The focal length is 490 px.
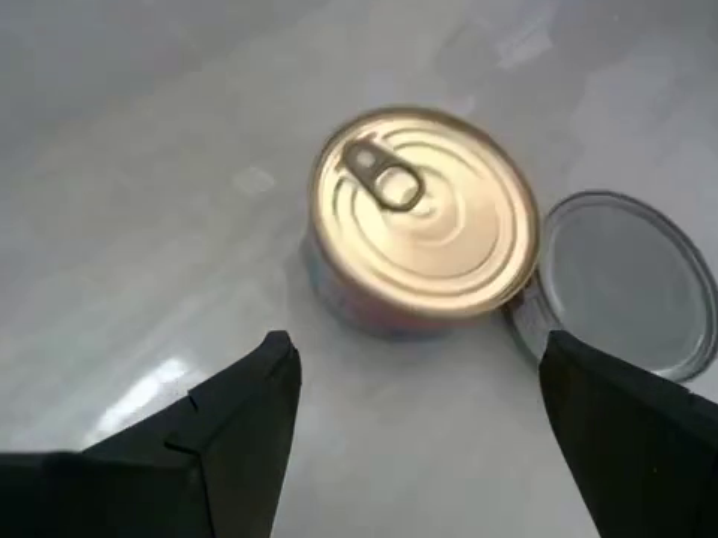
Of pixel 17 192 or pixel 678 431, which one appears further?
pixel 17 192

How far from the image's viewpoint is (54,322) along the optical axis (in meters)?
0.166

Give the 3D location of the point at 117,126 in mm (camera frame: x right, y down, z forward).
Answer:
(-100, -59, 203)

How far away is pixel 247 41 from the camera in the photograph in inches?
9.35

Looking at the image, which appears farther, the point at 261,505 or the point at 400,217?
the point at 400,217

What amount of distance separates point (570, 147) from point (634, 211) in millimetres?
68

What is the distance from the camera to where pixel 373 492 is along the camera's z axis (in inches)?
6.51

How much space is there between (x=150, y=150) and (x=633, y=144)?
25.3 centimetres

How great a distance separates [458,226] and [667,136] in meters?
0.195

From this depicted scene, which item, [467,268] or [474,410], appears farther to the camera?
[474,410]

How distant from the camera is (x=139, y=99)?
0.211 metres

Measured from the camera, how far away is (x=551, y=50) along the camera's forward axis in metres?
0.288

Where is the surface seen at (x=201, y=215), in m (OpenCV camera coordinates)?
(-0.062, -0.021, 0.194)

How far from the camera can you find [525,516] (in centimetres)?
17.3

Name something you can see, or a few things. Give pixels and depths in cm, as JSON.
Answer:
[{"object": "gold-topped tin", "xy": [425, 217], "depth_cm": 16.7}, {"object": "silver-topped tin", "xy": [631, 284], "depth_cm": 18.7}]

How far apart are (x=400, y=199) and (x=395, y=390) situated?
0.234 ft

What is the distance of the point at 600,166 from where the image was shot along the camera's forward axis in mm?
256

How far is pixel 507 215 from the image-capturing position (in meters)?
0.175
